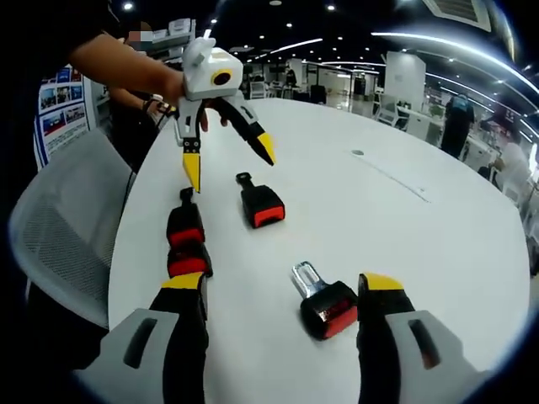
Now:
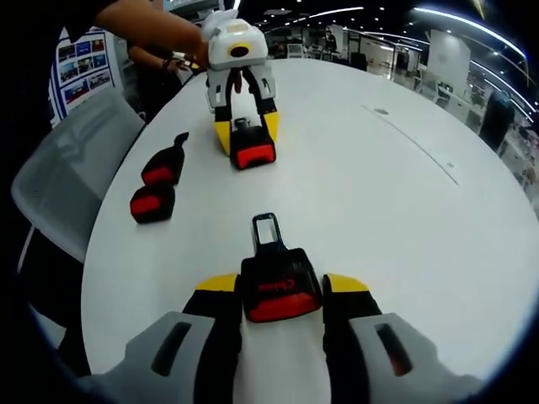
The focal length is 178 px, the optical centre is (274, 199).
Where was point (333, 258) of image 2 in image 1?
[354, 282]
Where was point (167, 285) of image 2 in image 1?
[230, 336]
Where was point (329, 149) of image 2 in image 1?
[325, 197]
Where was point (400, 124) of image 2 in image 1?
[373, 161]
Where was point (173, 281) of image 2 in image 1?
[236, 331]
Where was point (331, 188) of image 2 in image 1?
[336, 231]
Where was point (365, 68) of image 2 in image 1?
[324, 99]
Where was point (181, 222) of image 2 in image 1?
[222, 279]
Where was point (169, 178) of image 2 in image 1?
[199, 239]
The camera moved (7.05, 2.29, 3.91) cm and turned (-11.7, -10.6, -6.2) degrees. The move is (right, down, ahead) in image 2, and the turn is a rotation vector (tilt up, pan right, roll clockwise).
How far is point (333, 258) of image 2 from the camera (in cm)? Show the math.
Same point in image 1: (354, 282)
Lens distortion: too large to triangulate
Depth by eye ≈ 14.4 cm
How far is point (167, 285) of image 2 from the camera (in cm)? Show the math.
Same point in image 1: (230, 336)
Lens distortion: too large to triangulate
Depth by eye ≈ 12.9 cm
